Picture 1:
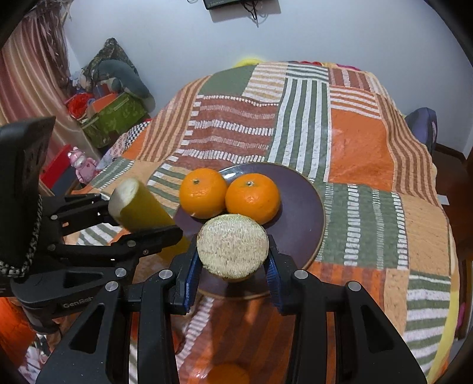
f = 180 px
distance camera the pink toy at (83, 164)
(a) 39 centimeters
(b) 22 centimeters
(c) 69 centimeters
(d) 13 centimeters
(c)
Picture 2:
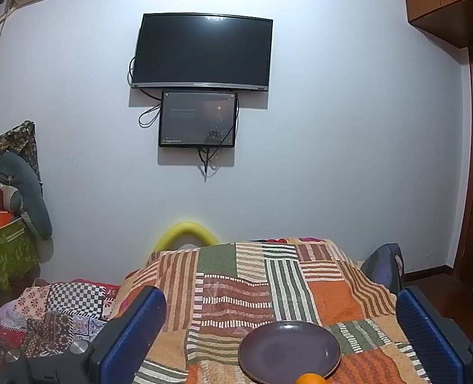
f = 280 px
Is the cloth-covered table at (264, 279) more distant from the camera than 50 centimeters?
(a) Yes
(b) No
(a)
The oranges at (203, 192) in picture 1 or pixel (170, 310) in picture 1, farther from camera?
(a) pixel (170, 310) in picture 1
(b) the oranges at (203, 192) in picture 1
(b)
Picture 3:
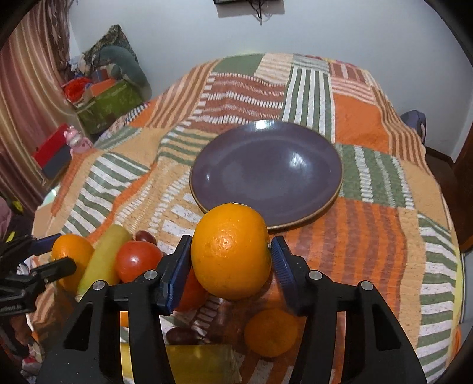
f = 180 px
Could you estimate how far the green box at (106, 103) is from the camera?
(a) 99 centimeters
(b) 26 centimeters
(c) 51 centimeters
(a)
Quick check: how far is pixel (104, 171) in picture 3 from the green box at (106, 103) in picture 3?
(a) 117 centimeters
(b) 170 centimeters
(a)
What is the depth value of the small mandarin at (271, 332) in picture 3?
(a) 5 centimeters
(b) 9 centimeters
(b)
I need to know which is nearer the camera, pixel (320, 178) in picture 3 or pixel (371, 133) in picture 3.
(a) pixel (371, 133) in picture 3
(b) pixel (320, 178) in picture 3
(b)
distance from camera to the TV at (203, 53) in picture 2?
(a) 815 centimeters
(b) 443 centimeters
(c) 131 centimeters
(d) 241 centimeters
(c)
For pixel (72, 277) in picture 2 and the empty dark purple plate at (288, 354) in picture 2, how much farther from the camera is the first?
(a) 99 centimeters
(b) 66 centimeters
(a)
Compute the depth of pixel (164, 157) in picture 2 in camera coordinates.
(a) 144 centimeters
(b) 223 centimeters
(a)
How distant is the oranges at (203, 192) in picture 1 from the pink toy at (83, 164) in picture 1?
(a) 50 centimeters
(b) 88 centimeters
(b)
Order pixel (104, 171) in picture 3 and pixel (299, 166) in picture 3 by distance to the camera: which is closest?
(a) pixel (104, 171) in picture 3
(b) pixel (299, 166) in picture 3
(b)
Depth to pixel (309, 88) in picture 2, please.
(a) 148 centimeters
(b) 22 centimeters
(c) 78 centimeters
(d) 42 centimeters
(a)
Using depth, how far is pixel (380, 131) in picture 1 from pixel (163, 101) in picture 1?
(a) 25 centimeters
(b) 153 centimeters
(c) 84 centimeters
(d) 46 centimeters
(b)
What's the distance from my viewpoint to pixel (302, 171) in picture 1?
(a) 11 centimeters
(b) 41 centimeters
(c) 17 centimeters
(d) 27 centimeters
(d)
